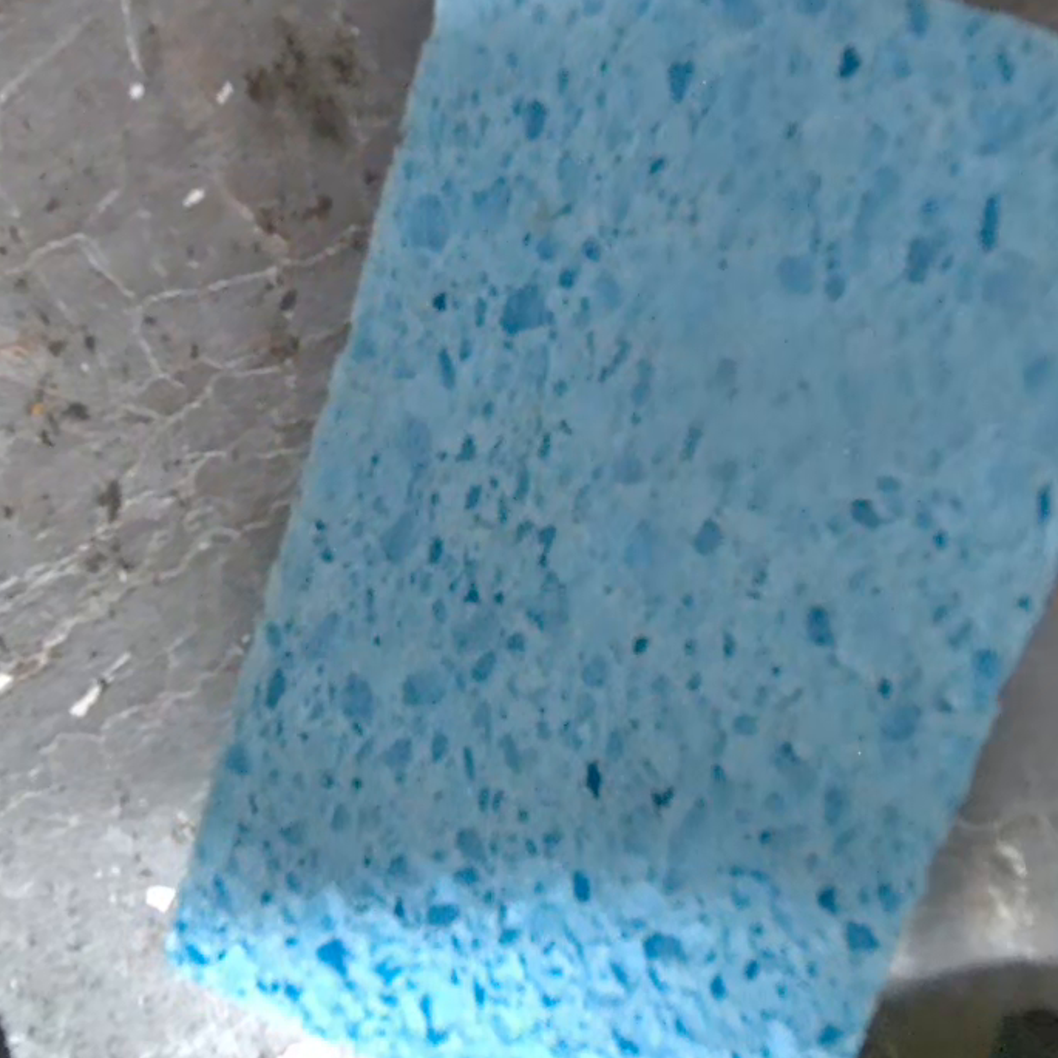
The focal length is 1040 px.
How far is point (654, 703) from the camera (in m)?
0.110
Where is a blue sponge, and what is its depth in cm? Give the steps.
Location: (790, 232)
Edge pixels: (318, 430), (1007, 668)
Size in pixels = sqrt((1007 - 318)^2 + (668 - 430)^2) = 729 px
Real size ≈ 7.4 cm
Depth = focal length * real size / size in pixels = 1040 * 7.4 / 729 = 10.6 cm
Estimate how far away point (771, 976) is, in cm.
11.1
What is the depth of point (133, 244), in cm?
12.5
